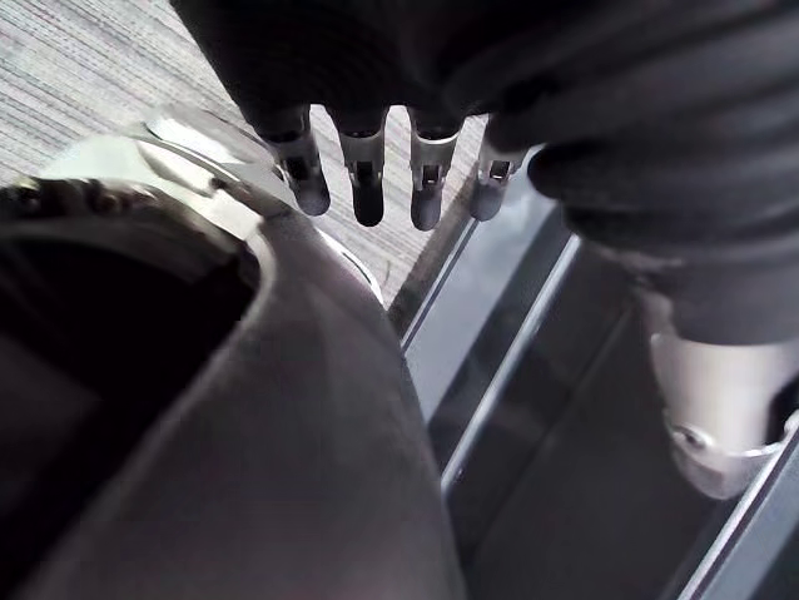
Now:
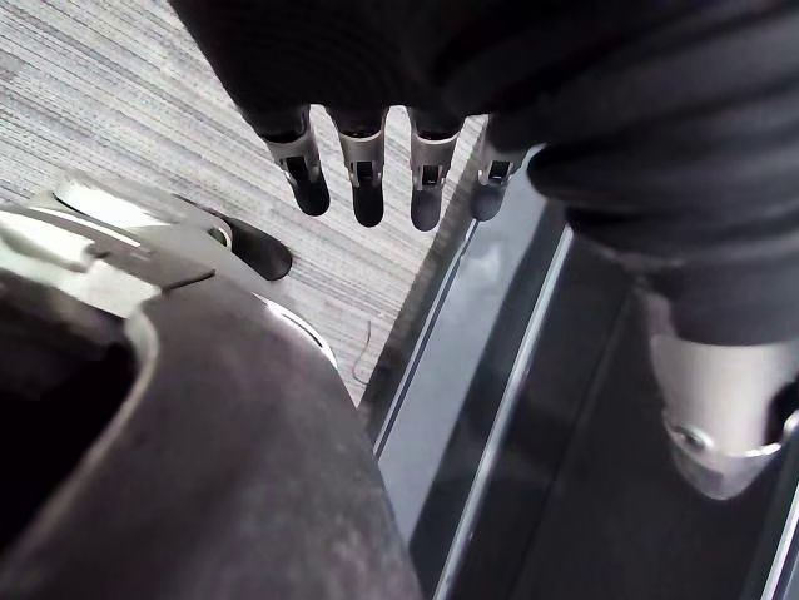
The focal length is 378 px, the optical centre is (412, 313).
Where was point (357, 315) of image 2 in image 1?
[378, 253]
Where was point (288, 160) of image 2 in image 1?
on the gripper
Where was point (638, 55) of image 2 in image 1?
on the gripper
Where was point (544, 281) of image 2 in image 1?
[570, 240]
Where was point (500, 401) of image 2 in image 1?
[506, 353]
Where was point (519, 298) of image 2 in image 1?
[541, 254]
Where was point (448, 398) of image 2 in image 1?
[456, 343]
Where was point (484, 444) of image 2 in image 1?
[485, 389]
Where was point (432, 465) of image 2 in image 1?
[432, 402]
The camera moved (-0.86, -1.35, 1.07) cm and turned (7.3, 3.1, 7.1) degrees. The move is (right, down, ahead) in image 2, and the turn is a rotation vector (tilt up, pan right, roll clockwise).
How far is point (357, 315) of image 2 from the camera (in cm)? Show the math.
In image 1: (378, 253)
Lens distortion: small
Without the rotation = (378, 253) rotated by (-7.3, -3.1, -7.1) degrees = (354, 307)
Shift in y = 307 - 315 = -8 px, too small to triangulate
Estimated depth: about 64.8 cm
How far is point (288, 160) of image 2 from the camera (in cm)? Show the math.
In image 1: it moves with the camera, so can't triangulate
Estimated depth: about 12.9 cm
